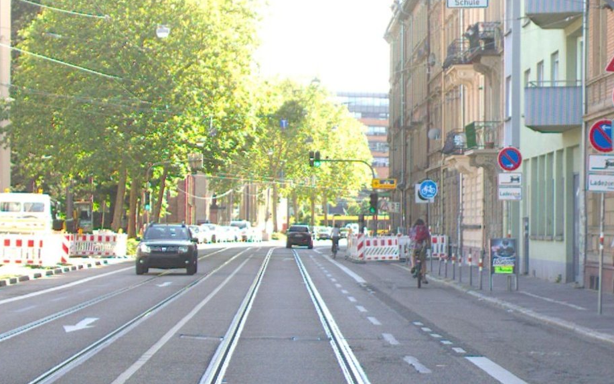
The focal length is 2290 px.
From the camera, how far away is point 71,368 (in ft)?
78.5

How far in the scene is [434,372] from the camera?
2438 cm

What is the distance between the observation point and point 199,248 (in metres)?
71.3

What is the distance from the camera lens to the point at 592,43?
6039cm

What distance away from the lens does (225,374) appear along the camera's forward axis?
23.5m

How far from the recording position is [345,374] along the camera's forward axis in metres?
23.7

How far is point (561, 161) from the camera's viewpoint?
66.5 meters

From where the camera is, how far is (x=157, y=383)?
21636 millimetres
